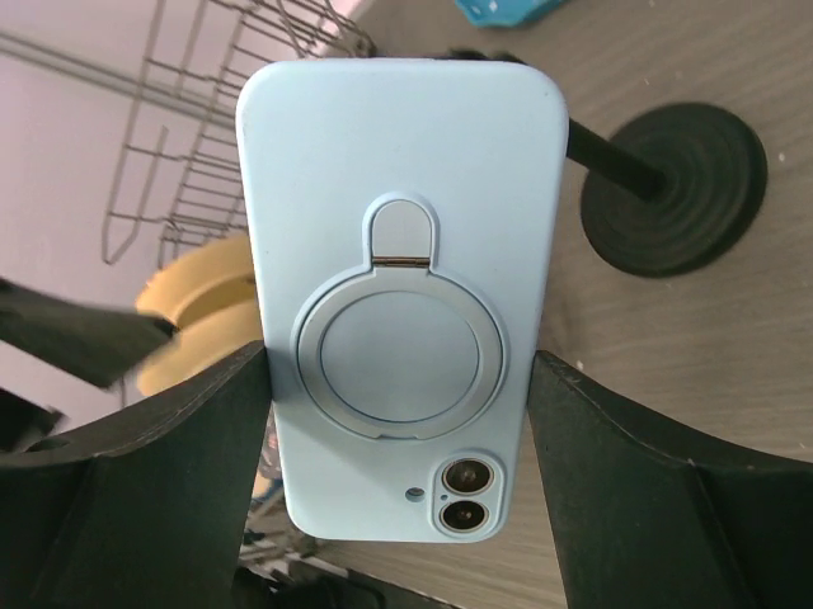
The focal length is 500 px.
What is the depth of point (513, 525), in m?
0.39
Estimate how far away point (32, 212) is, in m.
0.70
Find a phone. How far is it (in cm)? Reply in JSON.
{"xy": [402, 178], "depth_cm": 11.5}
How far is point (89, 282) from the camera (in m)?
0.73
